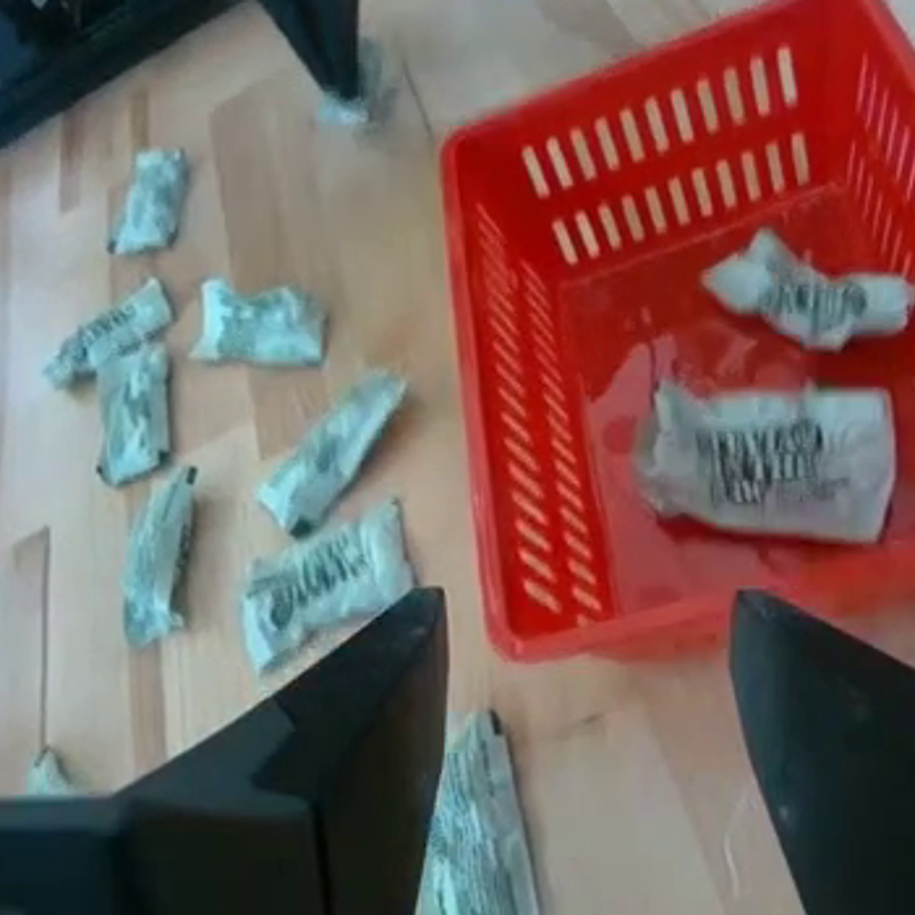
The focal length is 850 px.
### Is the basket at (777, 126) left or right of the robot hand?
Right

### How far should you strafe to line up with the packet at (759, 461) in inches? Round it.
2 in right

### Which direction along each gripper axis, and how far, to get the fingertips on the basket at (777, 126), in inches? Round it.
2 in right, 3 in up, 6 in forward

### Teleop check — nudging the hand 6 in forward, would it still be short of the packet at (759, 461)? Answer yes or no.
No

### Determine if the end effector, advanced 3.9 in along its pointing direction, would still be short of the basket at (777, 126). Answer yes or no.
Yes

